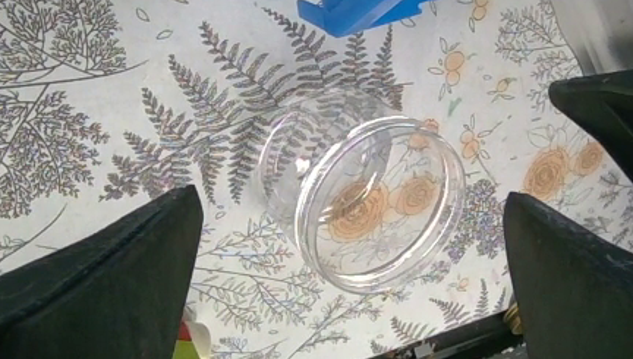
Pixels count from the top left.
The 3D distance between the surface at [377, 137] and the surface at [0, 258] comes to 186 mm.
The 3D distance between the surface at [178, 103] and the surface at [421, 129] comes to 139 mm.
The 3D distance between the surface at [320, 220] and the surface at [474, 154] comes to 106 mm.
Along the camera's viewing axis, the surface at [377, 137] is 339 mm out.
